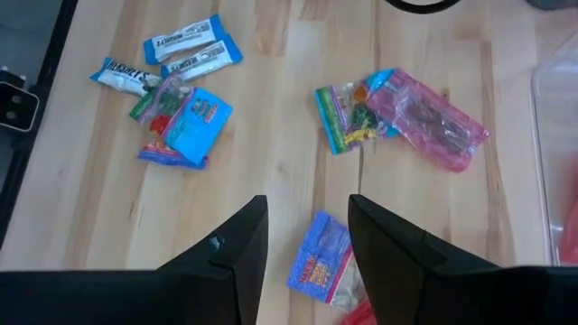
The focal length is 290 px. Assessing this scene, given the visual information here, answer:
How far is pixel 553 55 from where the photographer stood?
30.2 cm

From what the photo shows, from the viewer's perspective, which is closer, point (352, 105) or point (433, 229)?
point (433, 229)

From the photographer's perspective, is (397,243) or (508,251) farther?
(508,251)

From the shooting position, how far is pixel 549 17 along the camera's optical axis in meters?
0.312

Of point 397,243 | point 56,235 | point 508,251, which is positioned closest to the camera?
point 397,243

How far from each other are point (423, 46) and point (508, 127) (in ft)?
0.391

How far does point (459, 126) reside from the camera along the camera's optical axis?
28.9 centimetres

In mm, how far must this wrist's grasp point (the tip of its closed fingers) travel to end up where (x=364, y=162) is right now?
196

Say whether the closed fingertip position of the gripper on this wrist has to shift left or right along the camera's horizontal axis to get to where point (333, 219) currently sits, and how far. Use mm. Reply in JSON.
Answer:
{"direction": "right", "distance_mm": 32}

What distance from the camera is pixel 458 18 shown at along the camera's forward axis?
1.052 feet

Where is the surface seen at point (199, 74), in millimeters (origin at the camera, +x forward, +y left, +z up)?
(322, 97, 95)

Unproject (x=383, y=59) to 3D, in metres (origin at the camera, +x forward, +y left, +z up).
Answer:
(0.317, -0.103, 0.111)

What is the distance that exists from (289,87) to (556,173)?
0.272m

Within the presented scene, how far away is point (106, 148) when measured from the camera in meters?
0.320

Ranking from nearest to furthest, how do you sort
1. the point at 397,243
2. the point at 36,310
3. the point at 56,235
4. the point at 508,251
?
the point at 36,310
the point at 397,243
the point at 508,251
the point at 56,235

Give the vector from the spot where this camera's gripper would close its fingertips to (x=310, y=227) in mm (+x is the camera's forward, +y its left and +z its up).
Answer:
(165, -10, -43)

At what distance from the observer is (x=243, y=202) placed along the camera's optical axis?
29.4cm

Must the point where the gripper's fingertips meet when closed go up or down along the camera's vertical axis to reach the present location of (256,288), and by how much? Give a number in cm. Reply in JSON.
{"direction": "down", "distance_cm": 1.7}

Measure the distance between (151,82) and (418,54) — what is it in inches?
11.49

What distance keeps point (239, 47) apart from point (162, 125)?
0.408 ft

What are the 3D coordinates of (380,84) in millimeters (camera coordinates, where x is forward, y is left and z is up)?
(300, -94, 79)

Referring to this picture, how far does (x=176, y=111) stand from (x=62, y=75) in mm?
169

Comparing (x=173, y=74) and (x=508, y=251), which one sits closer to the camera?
(x=508, y=251)

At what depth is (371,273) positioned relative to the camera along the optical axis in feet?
0.285

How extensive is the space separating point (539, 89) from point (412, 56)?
0.424ft

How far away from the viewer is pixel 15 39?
364mm

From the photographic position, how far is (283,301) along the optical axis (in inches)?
10.61
